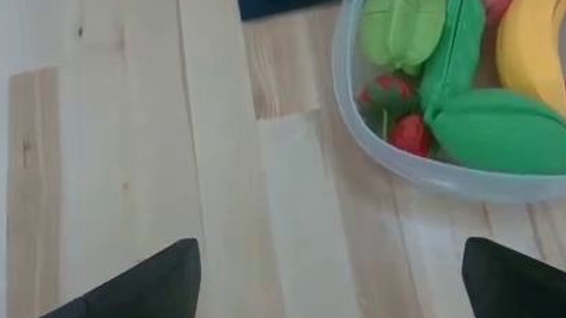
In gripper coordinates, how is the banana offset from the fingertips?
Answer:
Looks like 13.5 cm to the right, 3.6 cm up and 18.5 cm forward.
